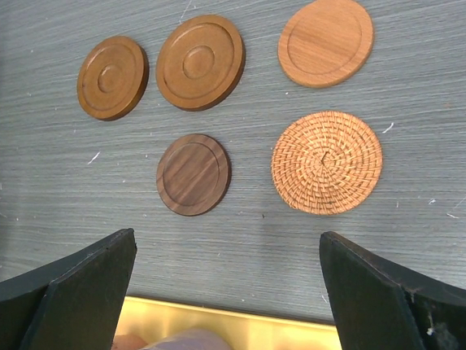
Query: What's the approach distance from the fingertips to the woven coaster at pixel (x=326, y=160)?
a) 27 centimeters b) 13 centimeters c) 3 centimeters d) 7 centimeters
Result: b)
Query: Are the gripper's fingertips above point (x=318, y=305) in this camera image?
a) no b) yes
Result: b)
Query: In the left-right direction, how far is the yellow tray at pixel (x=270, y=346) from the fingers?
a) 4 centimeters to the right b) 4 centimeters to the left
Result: a)
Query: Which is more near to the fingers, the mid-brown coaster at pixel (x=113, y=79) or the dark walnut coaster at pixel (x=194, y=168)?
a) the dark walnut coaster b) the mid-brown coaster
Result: a)
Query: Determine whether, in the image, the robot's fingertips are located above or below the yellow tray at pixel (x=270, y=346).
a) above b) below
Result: a)
